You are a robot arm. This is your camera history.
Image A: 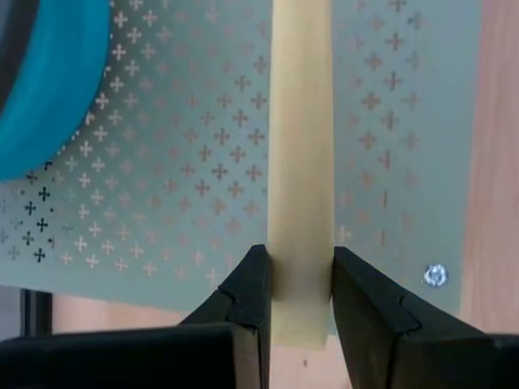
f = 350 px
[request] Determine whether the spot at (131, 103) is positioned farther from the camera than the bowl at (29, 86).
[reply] yes
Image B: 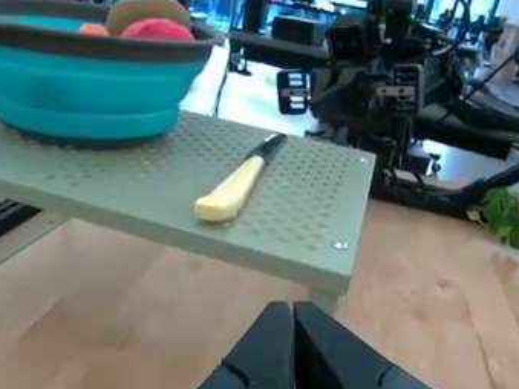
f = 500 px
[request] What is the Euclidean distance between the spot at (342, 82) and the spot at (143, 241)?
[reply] 29.0 cm
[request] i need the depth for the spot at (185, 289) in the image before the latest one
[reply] 16.0 cm
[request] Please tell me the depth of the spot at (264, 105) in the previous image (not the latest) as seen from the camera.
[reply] 15.0 cm
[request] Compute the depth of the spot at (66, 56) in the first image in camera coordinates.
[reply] 12.7 cm
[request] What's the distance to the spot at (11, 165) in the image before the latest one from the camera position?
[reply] 14.3 cm
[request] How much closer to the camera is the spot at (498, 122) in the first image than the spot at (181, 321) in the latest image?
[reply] 16.8 cm
